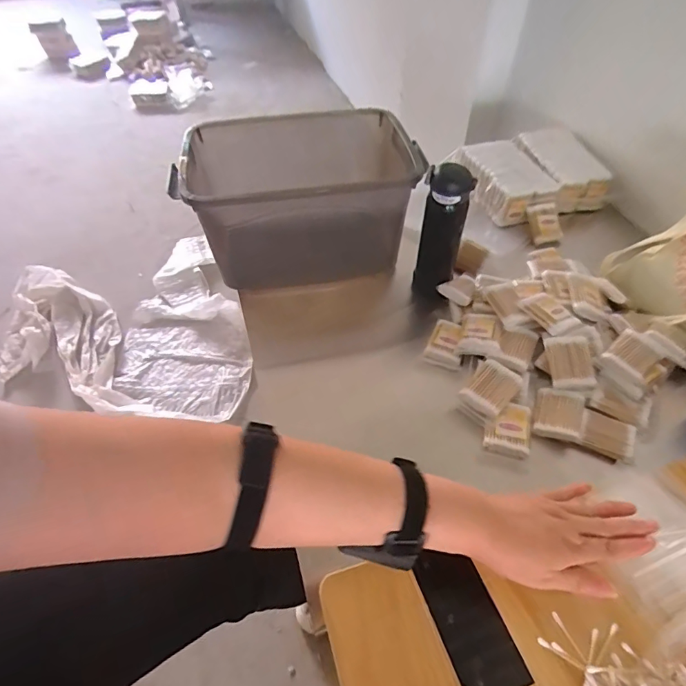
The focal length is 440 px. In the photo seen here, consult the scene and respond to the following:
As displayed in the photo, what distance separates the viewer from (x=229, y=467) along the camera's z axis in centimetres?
29.4

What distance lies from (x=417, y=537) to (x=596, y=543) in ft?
0.538

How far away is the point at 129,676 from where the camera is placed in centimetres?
43.5

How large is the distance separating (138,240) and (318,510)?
4.554ft

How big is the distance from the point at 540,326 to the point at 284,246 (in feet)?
1.382

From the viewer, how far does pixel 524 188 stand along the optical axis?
82.8 centimetres

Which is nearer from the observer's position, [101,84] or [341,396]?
[341,396]

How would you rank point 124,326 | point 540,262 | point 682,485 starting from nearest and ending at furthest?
point 682,485
point 540,262
point 124,326

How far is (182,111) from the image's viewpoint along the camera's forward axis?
2301mm

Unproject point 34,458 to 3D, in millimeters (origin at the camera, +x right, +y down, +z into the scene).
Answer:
(-143, 54, 205)

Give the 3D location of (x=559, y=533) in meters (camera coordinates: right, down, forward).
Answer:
(0.186, 0.164, 0.381)

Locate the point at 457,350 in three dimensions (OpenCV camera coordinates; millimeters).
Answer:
(168, 11, 649)

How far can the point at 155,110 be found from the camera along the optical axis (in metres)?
2.246

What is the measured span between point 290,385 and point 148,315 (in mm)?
695

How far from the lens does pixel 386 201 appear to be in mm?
699

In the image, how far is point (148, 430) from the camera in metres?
0.270

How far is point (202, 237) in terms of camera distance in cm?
155.2

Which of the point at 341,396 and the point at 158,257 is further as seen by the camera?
the point at 158,257

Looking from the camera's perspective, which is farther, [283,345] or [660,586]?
[283,345]

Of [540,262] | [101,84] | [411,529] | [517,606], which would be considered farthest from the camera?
[101,84]

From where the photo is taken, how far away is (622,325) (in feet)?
2.150

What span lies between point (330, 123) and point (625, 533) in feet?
2.468

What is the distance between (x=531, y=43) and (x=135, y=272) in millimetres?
1334
